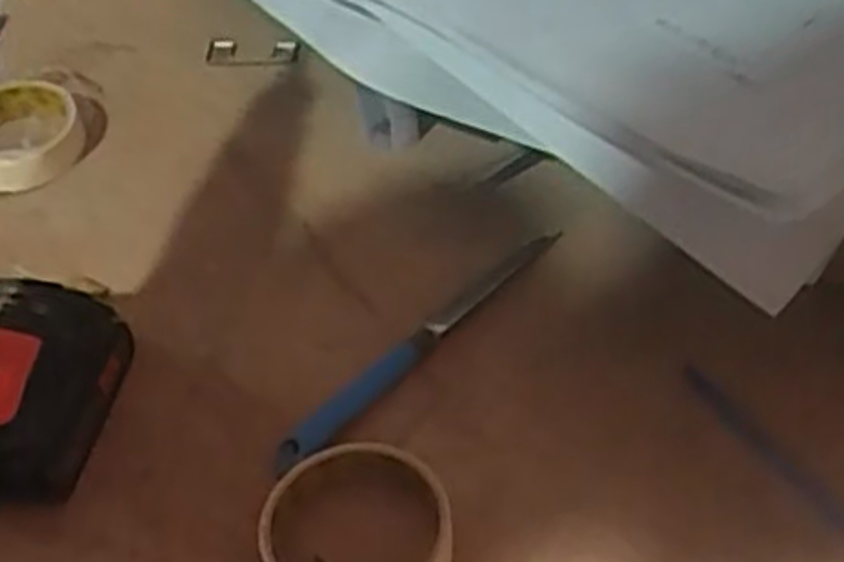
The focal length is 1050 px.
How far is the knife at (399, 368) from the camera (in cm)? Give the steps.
Edges: (274, 474), (554, 232)
Physical size across the line of sight: about 19.7 cm
Size in pixels = sqrt((554 - 274)^2 + (474 - 232)^2) = 370 px
Depth = focal length * physical size / size in pixels = 1050 * 19.7 / 370 = 55.9 cm
